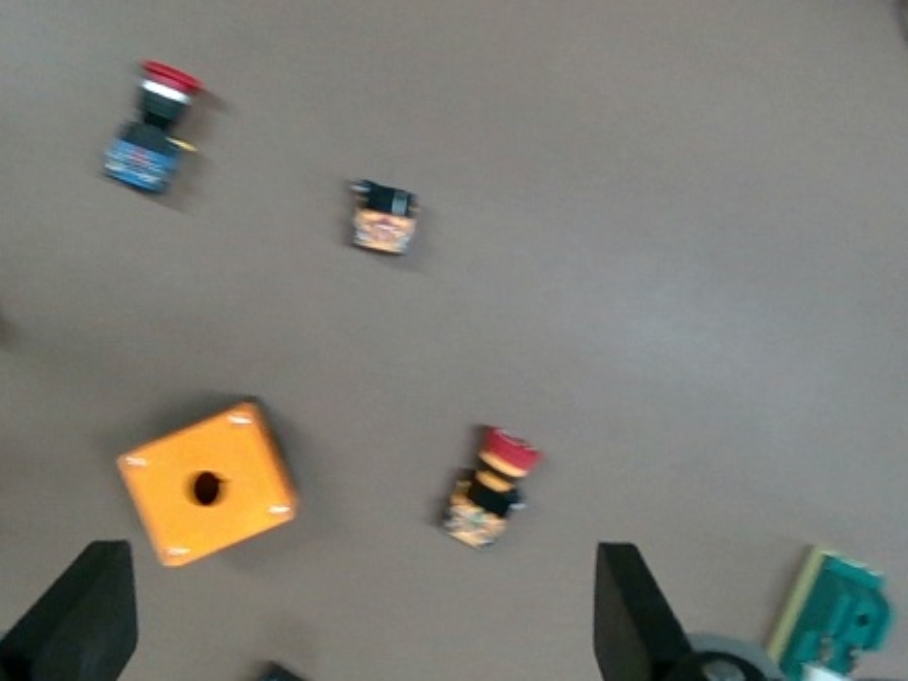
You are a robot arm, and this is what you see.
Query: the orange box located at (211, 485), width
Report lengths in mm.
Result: 86 mm
